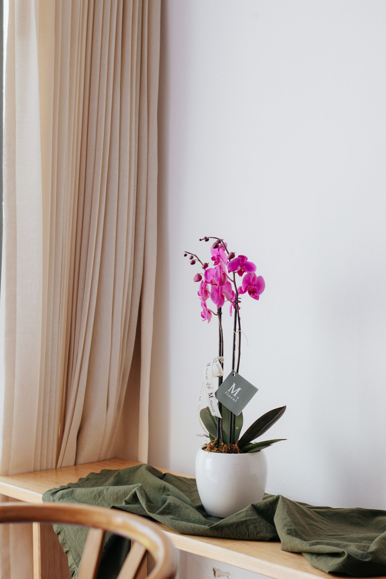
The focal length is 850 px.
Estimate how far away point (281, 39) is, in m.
2.090
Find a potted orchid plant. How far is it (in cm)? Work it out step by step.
Position in the image: (230, 389)
Opposite edges: (221, 238), (232, 512)
Span in pixels = √((232 - 221)² + (512 - 238)²) = 274 px
True span ≈ 58.1 cm
Distance = focal length × true span / span in pixels = 850 × 58.1 / 274 = 180.2 cm
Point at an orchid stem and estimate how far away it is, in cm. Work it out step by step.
Position in the image: (220, 379)
Opposite edges: (218, 445), (219, 307)
Span in pixels = √((219 - 218)² + (445 - 307)²) = 138 px
True span ≈ 29.1 cm
Distance = focal length × true span / span in pixels = 850 × 29.1 / 138 = 179.2 cm
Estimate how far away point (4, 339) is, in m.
2.035
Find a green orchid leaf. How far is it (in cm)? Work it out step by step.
Position in the image: (261, 425)
Opposite edges: (238, 445), (286, 406)
Span in pixels = √((286 - 238)² + (445 - 406)²) = 62 px
True span ≈ 13.0 cm
Distance = focal length × true span / span in pixels = 850 × 13.0 / 62 = 178.2 cm
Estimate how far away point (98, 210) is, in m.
2.226
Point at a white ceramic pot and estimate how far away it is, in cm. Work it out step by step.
Position in the image: (229, 480)
Opposite edges: (197, 488), (266, 472)
Span in pixels = √((266 - 197)² + (488 - 472)²) = 71 px
True span ≈ 14.4 cm
Distance = focal length × true span / span in pixels = 850 × 14.4 / 71 = 172.4 cm
